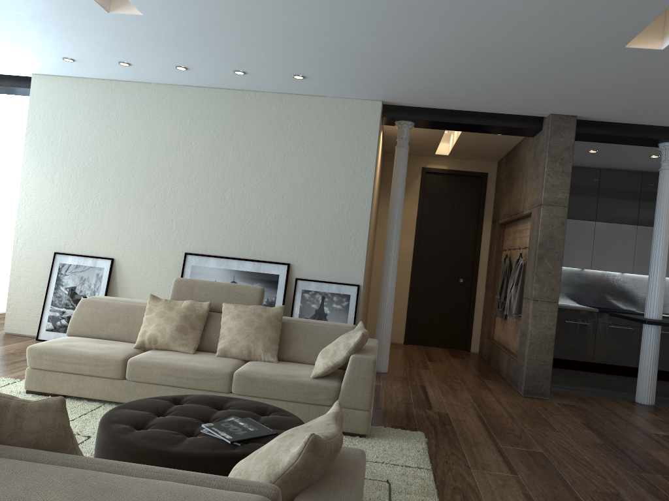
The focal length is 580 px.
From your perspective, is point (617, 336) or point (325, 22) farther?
point (617, 336)

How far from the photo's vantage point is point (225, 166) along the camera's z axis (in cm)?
642

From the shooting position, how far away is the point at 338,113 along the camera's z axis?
6312 millimetres

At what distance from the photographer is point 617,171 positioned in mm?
8617

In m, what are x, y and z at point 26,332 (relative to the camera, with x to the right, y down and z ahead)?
(-3.50, 0.93, 6.59)

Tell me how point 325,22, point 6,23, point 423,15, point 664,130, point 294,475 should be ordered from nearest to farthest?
1. point 294,475
2. point 423,15
3. point 325,22
4. point 6,23
5. point 664,130

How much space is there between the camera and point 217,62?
219 inches

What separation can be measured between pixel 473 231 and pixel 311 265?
375 cm

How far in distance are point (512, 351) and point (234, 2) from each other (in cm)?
520

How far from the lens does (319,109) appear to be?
633 cm

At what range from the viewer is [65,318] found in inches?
252

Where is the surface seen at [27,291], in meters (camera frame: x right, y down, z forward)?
(-3.50, 0.47, 6.59)

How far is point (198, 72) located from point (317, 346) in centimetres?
317

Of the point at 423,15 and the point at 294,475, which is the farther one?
the point at 423,15

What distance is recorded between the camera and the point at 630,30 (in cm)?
393

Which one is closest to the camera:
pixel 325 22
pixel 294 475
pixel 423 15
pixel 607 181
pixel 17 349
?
pixel 294 475

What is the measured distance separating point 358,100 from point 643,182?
4.92m

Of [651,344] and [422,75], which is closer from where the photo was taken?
[422,75]

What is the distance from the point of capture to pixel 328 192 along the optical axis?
630cm

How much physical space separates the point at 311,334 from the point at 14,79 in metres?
5.12

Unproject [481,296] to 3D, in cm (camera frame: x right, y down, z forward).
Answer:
(229, 72, 900)

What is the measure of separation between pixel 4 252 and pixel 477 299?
23.3ft

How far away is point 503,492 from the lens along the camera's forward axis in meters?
3.35
